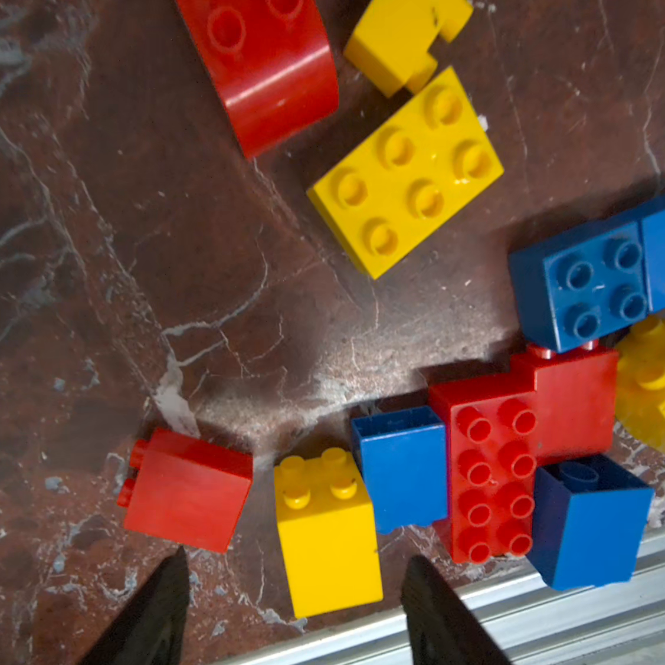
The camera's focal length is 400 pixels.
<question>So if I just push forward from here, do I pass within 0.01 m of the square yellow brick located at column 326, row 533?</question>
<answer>no</answer>
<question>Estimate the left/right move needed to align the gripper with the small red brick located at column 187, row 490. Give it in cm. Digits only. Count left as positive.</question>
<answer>3.7</answer>
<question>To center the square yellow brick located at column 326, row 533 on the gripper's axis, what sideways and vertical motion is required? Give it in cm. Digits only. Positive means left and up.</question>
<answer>-1.1, -2.0</answer>
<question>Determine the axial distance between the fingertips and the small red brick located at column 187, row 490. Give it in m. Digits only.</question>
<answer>0.044</answer>
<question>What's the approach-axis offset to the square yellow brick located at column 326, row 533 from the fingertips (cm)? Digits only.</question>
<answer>3.0</answer>
